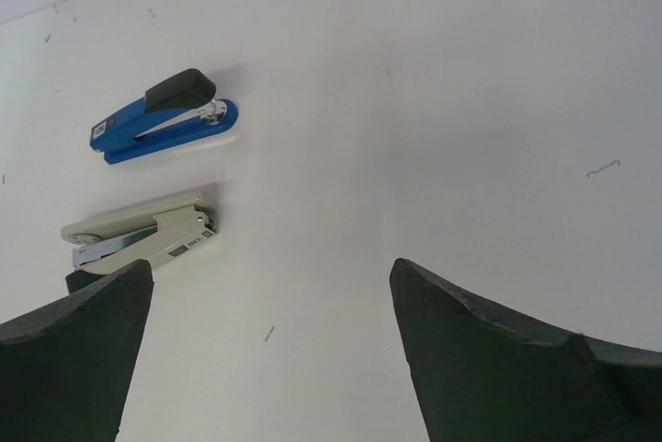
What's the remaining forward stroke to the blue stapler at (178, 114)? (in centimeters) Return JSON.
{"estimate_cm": 22.5}
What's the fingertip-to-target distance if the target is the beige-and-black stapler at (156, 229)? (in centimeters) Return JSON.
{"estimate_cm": 22.1}
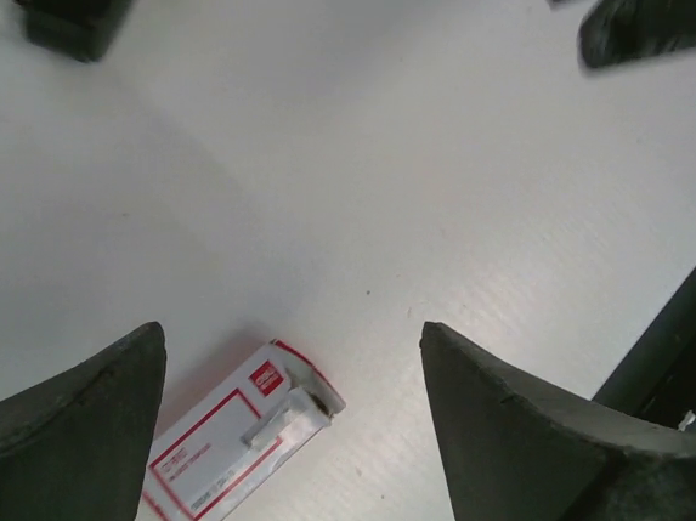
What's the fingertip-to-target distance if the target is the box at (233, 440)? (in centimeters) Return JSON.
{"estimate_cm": 6.2}
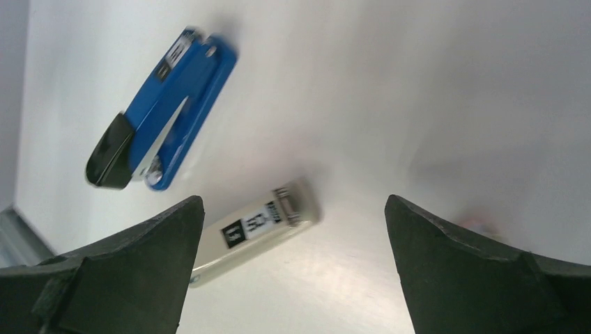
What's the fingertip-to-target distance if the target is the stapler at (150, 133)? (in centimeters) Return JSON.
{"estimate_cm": 14.0}
